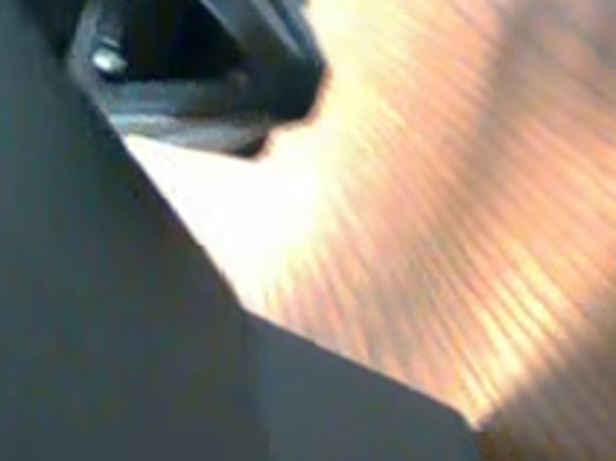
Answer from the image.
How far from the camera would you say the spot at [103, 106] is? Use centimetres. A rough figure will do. approx. 25 cm
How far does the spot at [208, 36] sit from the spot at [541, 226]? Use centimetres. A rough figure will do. approx. 13 cm
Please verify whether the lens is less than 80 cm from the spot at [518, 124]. yes
